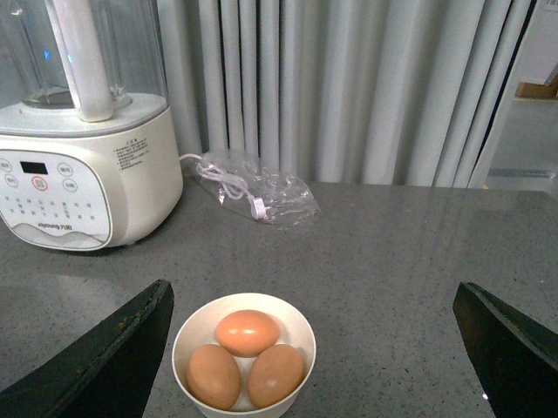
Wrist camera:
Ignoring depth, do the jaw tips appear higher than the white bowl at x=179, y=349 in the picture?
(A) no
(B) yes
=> B
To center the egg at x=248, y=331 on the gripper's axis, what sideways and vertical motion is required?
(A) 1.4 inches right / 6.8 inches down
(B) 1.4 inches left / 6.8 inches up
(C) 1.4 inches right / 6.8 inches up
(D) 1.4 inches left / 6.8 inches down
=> D
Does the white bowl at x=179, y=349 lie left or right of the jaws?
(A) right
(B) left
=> B
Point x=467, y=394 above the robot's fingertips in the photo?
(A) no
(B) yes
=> A
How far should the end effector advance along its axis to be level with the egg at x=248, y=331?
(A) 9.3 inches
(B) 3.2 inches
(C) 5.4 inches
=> C
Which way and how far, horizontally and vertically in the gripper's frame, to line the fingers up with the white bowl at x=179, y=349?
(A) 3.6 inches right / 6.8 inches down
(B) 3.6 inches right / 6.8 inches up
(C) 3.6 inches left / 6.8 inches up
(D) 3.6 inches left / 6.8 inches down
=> D
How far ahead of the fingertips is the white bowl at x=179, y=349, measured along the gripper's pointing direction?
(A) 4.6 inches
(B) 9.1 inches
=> A
